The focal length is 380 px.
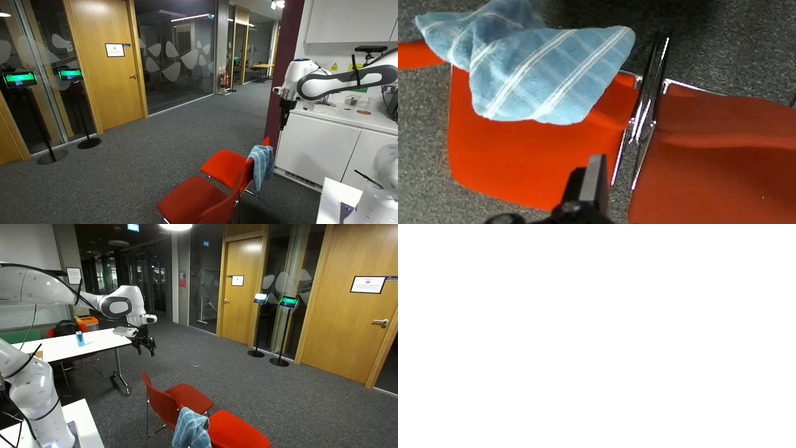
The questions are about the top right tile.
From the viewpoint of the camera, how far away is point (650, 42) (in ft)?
4.079

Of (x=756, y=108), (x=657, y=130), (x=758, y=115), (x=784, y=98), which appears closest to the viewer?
(x=657, y=130)

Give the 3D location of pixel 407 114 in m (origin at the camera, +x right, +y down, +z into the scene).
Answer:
(-0.733, 0.012, 1.560)

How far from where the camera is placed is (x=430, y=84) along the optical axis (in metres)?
1.485

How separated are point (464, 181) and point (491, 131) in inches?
7.53

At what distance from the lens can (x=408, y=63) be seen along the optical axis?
585 millimetres

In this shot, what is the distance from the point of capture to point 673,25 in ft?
3.954

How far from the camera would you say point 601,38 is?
644 mm

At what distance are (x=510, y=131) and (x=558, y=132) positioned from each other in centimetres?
12.0

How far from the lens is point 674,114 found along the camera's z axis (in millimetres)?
652

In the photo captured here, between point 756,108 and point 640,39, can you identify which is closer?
point 756,108

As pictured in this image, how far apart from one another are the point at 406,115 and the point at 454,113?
709mm

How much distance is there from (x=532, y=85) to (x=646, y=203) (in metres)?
0.540

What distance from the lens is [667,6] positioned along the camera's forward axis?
3.900 feet

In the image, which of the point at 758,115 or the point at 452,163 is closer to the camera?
the point at 758,115

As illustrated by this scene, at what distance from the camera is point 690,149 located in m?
0.880

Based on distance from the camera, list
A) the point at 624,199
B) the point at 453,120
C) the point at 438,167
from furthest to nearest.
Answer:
1. the point at 438,167
2. the point at 624,199
3. the point at 453,120

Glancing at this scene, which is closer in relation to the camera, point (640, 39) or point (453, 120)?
point (453, 120)

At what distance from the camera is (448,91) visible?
4.855 ft

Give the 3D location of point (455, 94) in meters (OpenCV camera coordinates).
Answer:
(-0.339, -0.042, 0.958)

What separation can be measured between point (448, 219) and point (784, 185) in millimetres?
1441

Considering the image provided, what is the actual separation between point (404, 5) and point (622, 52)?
3.419ft

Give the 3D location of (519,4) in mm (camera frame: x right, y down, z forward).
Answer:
(-126, -178, 644)
